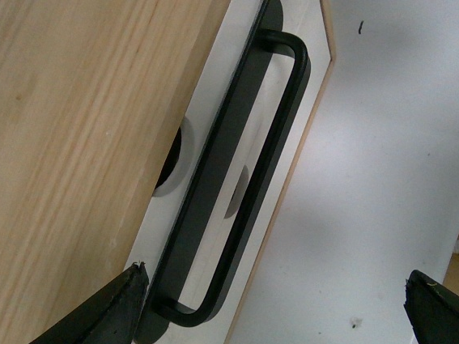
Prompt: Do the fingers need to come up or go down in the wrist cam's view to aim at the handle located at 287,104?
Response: Needs to go up.

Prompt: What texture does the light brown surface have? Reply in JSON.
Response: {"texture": "wood grain"}

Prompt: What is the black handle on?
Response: The black handle is on a white panel.

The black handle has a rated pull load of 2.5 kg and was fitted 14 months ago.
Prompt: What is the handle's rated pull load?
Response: The handle's rated pull load is 2.5 kg.

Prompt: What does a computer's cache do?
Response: A cache keeps frequently used data close at hand so it can be accessed faster.

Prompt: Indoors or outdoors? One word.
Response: Indoors

